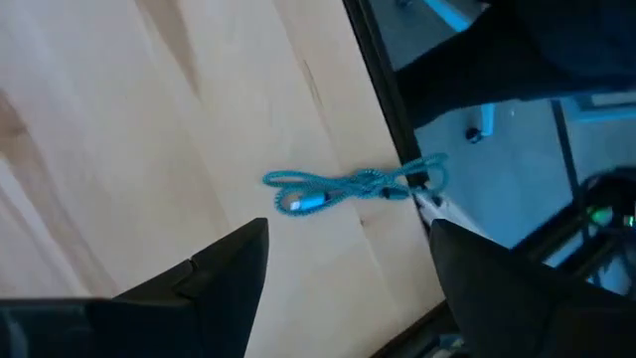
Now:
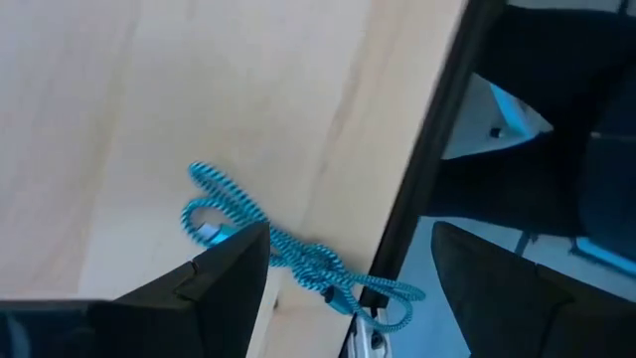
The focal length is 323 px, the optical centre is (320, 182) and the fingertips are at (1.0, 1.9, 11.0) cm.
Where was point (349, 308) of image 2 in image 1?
[404, 193]
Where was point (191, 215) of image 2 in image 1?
[281, 204]
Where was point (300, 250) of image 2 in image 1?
[350, 181]
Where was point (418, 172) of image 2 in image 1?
[384, 84]
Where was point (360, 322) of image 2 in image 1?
[419, 198]
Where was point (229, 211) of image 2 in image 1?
[298, 188]
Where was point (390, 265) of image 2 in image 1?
[409, 149]
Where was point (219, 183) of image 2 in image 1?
[282, 177]
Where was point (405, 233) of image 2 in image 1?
[403, 124]
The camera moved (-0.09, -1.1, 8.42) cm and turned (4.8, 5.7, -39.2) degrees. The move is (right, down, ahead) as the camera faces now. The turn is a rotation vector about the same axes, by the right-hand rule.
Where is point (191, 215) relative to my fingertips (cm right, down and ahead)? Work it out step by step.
In image 1: (281, 204)
Lens distortion: small
Corrected for the turn = (281, 204) rotated by (-4.8, -5.7, 39.2) degrees = (236, 189)
Shift in x = 236 - 191 = 45 px
Pixels from centre = 236 - 320 = -84 px
Depth = (focal length * move right - pixels from centre * move ahead) / shift = (323 * (-0.09) - (-84) * 8.42) / 45 = (-29.07 - (-707.28)) / 45 = 678.21 / 45 = 15.1 cm
Right of the camera = (x - centre x) * depth / focal length = (191 - 320) * 15.1 / 323 = -6.0 cm
Down from the camera = (y - centre y) * depth / focal length = (215 - 182) * 15.1 / 323 = 1.5 cm
Offset = (right, down, depth) - fingertips = (-6.0, 1.5, 15.1) - (1.0, 1.9, 11.0) = (-7.0, -0.4, 4.1) cm
Between the fingers? no
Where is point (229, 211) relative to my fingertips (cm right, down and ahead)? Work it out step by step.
In image 1: (298, 188)
Lens distortion: small
Corrected for the turn = (298, 188) rotated by (-4.8, -5.7, 39.2) degrees = (260, 187)
Shift in x = 260 - 229 = 31 px
Pixels from centre = 260 - 320 = -60 px
Depth = (focal length * move right - pixels from centre * move ahead) / shift = (323 * (-0.09) - (-60) * 8.42) / 31 = (-29.07 - (-505.2)) / 31 = 476.13 / 31 = 15.4 cm
Right of the camera = (x - centre x) * depth / focal length = (229 - 320) * 15.4 / 323 = -4.3 cm
Down from the camera = (y - centre y) * depth / focal length = (211 - 182) * 15.4 / 323 = 1.4 cm
Offset = (right, down, depth) - fingertips = (-4.3, 1.4, 15.4) - (1.0, 1.9, 11.0) = (-5.3, -0.5, 4.4) cm
Between the fingers? no
